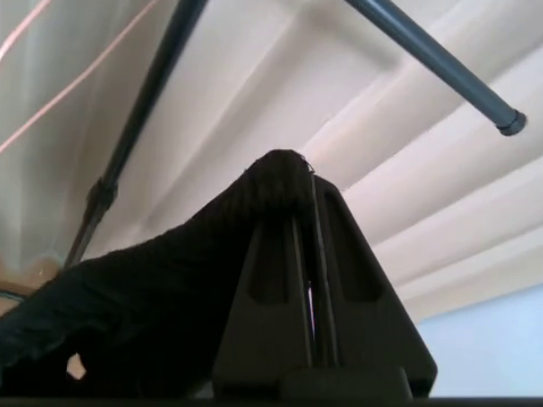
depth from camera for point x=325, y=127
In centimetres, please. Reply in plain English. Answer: From the viewpoint of this photo, point x=325, y=127 is 58.9 cm away.
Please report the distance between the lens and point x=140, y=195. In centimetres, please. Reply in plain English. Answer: The depth of point x=140, y=195 is 84.2 cm.
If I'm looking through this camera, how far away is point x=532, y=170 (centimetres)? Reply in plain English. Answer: From the lens, point x=532, y=170 is about 61.3 cm away.
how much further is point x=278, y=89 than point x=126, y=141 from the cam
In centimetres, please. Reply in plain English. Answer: Point x=278, y=89 sits deeper in the scene than point x=126, y=141, by 17.7 cm.
